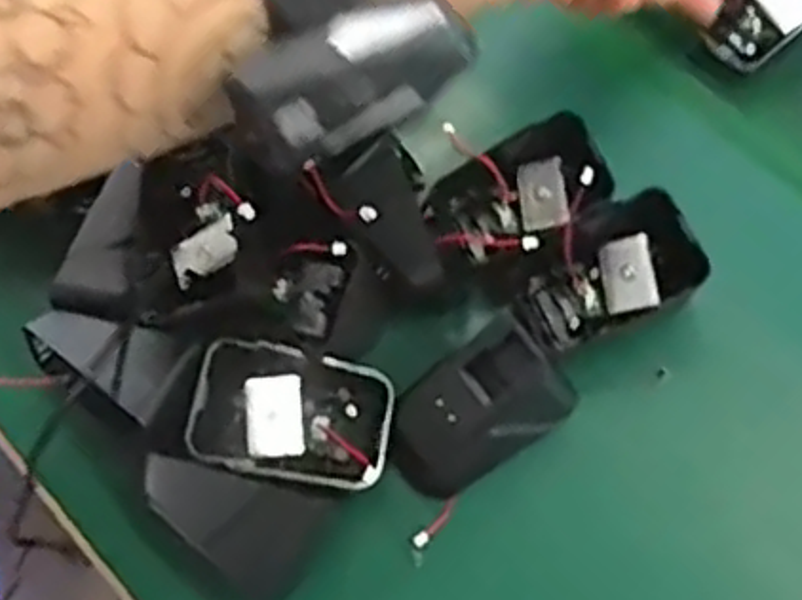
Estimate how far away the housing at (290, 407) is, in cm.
38.6
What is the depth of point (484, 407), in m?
0.369
